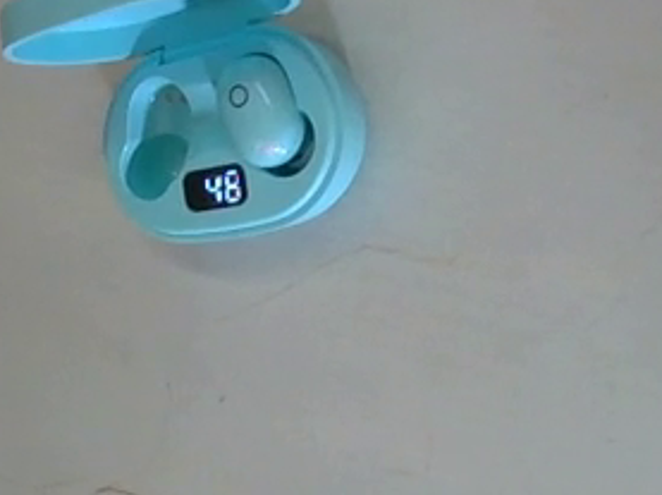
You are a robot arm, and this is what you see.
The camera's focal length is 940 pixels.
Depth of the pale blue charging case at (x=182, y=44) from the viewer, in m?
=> 0.188 m
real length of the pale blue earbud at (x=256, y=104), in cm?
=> 2.2 cm
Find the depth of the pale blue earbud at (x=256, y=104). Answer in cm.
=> 17.7 cm
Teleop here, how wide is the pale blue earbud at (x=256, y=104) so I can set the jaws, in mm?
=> 14 mm
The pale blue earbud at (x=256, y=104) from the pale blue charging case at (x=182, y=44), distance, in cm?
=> 2.4 cm
